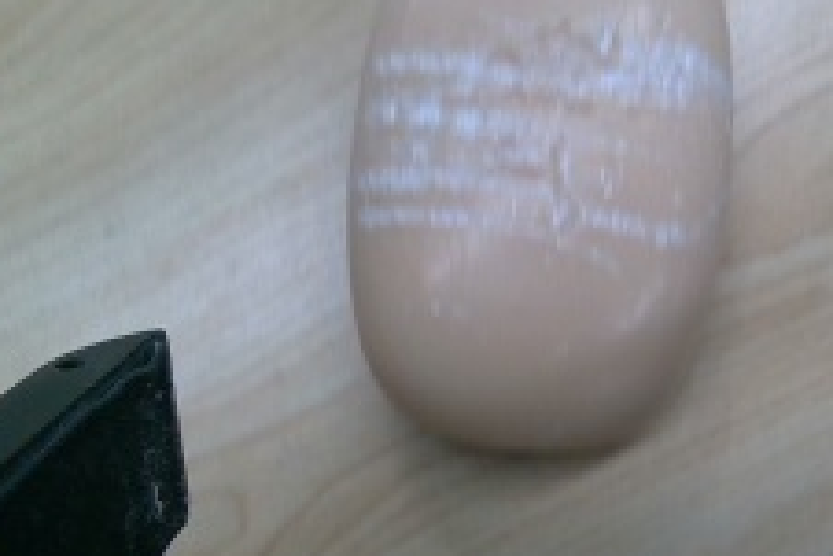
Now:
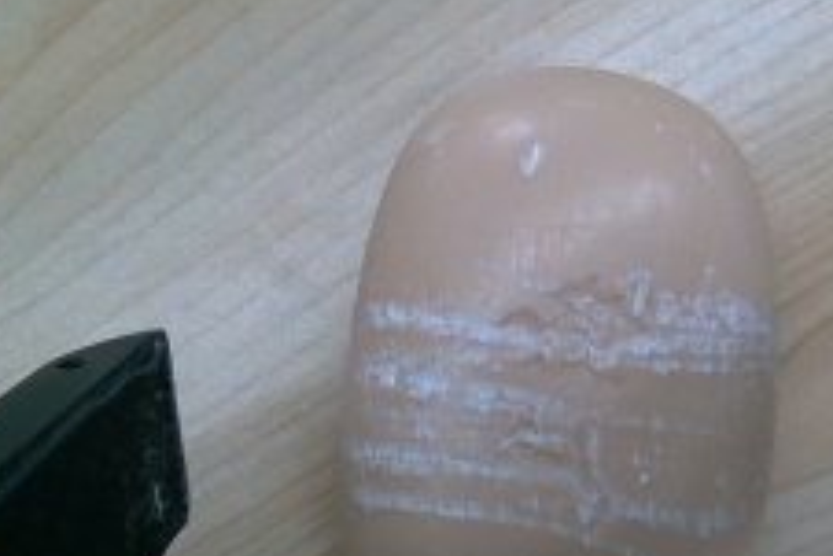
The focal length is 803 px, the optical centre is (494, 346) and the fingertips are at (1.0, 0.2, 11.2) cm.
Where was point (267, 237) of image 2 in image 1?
[289, 35]
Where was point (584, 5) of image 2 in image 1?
out of view
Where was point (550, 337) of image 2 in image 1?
[529, 72]
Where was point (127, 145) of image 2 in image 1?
out of view
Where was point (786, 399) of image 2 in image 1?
[747, 179]
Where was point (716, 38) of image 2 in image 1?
out of view
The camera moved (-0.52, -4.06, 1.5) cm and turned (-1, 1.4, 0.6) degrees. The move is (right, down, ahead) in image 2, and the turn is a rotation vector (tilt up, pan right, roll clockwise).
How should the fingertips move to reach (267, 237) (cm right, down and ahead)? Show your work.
In image 1: (289, 35)
Lens distortion: small
Corrected for the turn = (289, 35) rotated by (1, -1.4, -0.6) degrees = (263, 19)
Disparity in y = 19 - 237 = -218 px
Pixels from centre = 19 - 346 = -327 px
Depth = (focal length * move down - pixels from centre * move ahead) / disparity = (803 * (-4.06) - (-327) * 1.5) / (-218) = (-3260.18 - (-490.5)) / (-218) = -2769.68 / (-218) = 12.7 cm
Right of the camera = (x - centre x) * depth / focal length = (267 - 494) * 12.7 / 803 = -3.6 cm
Down from the camera = (y - centre y) * depth / focal length = (237 - 346) * 12.7 / 803 = -1.7 cm
Offset = (right, down, depth) - fingertips = (-3.6, -1.7, 12.7) - (1.0, 0.2, 11.2) = (-4.6, -1.9, 1.5) cm
Between the fingers? no
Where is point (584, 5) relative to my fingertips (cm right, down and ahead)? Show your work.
In image 1: out of view, so can't triangulate
Depth by eye ~ 12.9 cm
Right of the camera = (x - centre x) * depth / focal length = (584 - 494) * 12.9 / 803 = 1.4 cm
Down from the camera = (y - centre y) * depth / focal length = (5 - 346) * 12.9 / 803 = -5.5 cm
Offset = (right, down, depth) - fingertips = (1.4, -5.5, 12.9) - (1.0, 0.2, 11.2) = (0.4, -5.7, 1.7) cm
Between the fingers? no
